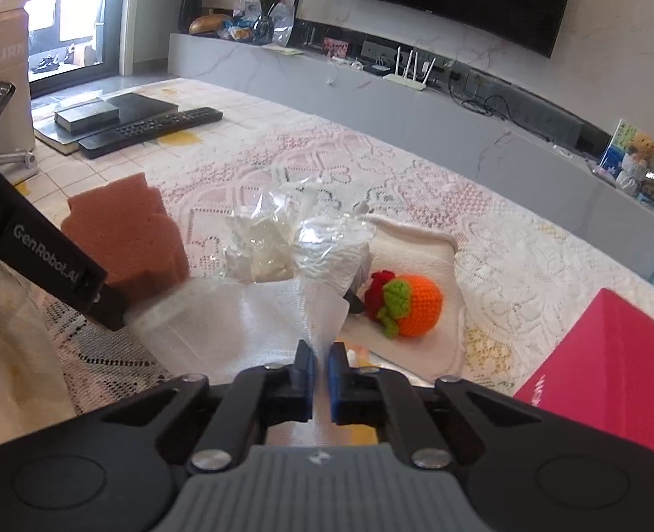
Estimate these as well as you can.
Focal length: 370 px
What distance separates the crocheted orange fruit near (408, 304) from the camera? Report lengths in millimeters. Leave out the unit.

234

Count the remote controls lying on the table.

There is one remote control.

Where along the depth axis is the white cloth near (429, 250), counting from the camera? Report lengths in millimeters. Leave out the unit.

301

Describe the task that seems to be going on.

Handling a clear plastic bag

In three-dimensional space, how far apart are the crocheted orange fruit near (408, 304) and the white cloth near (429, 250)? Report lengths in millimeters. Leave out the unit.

84

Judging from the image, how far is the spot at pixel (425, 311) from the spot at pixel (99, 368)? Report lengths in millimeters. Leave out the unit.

208

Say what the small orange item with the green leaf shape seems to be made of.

Crocheted yarn

